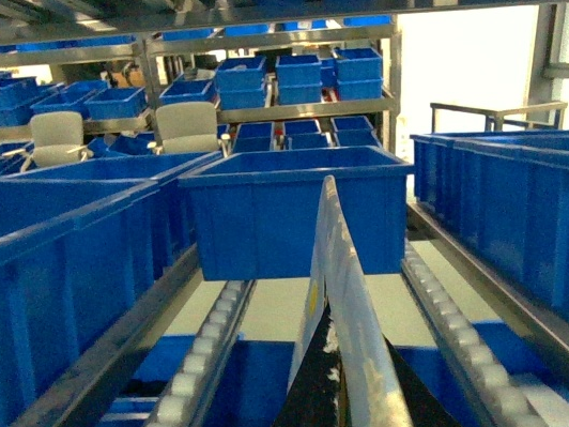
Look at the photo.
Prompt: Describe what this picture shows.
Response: A pale, pointed gripper finger is in front of large blue bins and roller tracks, with racks of smaller blue bins behind them.

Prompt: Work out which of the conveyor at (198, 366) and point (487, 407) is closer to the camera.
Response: point (487, 407)

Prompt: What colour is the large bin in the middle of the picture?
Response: Blue

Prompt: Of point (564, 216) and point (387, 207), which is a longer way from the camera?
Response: point (387, 207)

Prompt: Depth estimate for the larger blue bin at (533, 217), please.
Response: 46.2 cm

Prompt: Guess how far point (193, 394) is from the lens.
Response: 41.6 cm

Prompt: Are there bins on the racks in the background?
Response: Yes, there are bins on the racks in the background.

